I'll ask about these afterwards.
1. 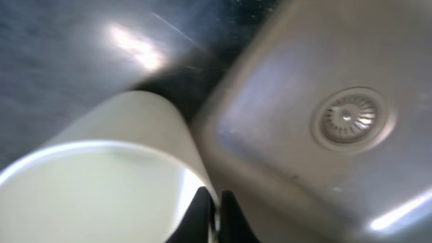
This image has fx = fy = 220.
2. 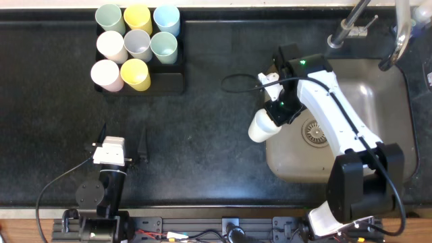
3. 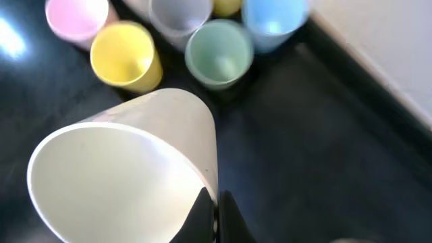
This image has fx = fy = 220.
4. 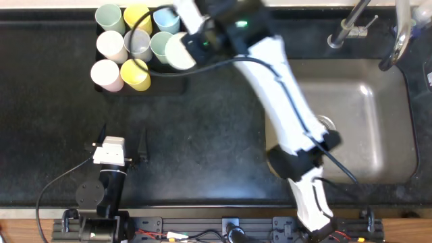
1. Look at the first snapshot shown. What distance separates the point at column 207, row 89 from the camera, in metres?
0.145 metres.
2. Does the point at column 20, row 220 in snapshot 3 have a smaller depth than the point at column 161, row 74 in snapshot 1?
No.
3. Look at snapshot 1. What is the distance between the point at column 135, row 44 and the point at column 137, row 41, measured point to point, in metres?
0.002 metres.
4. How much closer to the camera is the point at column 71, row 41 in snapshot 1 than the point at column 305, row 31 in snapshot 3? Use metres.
0.198 metres.
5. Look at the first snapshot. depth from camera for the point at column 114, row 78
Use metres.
0.147 metres.
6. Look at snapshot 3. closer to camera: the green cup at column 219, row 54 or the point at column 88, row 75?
The green cup at column 219, row 54.
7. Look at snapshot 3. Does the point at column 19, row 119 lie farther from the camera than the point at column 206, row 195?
Yes.
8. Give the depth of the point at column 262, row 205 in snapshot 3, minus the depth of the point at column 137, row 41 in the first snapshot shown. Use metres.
0.210 metres.
